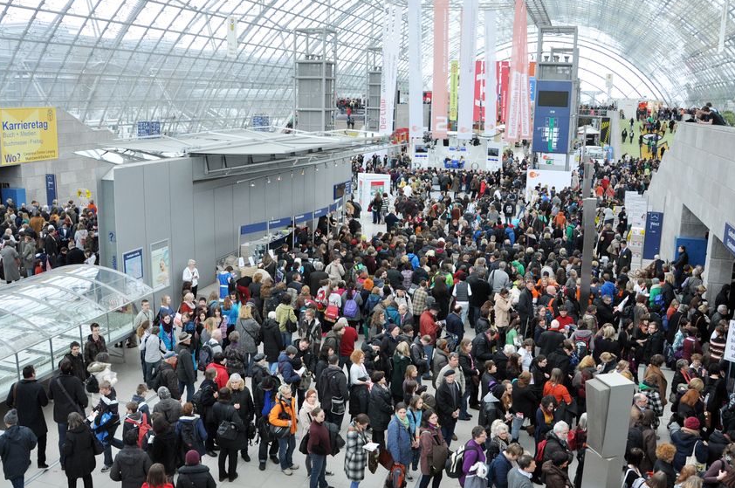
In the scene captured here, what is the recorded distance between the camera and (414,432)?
27.1 ft

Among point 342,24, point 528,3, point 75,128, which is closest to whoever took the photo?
point 75,128

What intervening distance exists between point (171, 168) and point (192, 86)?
3253 cm

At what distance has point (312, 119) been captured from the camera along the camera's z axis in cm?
3077

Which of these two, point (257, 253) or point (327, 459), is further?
point (257, 253)

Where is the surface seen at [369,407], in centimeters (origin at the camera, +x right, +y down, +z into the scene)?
(3, 196, 858)

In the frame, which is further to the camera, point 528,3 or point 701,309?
point 528,3

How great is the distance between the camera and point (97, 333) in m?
10.3

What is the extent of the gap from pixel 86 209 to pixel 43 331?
35.8 ft

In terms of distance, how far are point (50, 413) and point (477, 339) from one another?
6.35m

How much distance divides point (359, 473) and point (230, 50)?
19.7 m

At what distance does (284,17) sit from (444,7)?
22997 mm

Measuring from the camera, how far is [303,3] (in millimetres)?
45580

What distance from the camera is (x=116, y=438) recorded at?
9066 millimetres

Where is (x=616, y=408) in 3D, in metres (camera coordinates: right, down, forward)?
(2.15, 1.42, 6.18)

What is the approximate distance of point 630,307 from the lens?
1328cm

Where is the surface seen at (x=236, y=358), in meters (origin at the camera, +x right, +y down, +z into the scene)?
(-1.75, 1.52, 9.50)

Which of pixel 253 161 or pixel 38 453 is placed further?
pixel 253 161

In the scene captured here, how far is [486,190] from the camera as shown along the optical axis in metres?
32.2

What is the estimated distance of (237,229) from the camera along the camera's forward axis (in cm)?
1896

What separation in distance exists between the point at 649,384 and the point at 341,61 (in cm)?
5809

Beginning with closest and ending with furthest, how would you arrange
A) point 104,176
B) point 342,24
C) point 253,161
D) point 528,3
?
1. point 104,176
2. point 253,161
3. point 528,3
4. point 342,24

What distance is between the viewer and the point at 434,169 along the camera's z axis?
38.4 m
